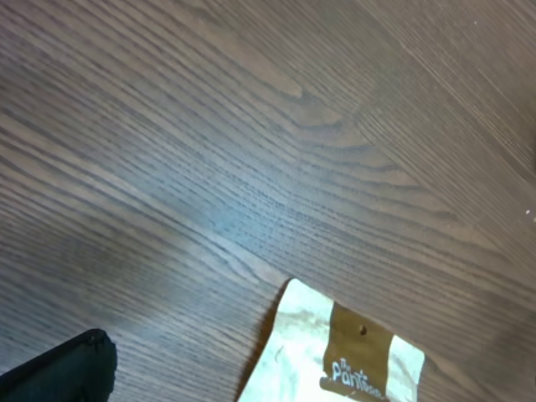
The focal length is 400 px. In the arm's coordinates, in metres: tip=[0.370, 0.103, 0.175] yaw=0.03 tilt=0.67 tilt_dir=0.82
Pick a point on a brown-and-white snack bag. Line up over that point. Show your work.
Brown-and-white snack bag: pixel (333, 384)
Spot straight below the gripper: (180, 262)
Offset right in the image ~ 0.102 m
Offset up in the image ~ -0.091 m
Image right, in the arm's axes = (cos(yaw), sin(yaw)) = (cos(0.03), sin(0.03)) = (1.000, 0.030)
Image up, in the arm's axes = (-sin(yaw), cos(yaw)) = (-0.030, 1.000)
Move = offset right * image right + offset up * image up = 0.102 * (1.000, 0.030) + (-0.091) * (-0.030, 1.000) = (0.105, -0.088) m
New position = tip + move = (0.370, 0.103) + (0.105, -0.088) = (0.475, 0.015) m
Length of the move = sqrt(0.105**2 + (-0.088)**2) = 0.137 m
Lined up already (within 0.02 m)? 0.137 >= 0.02, so no
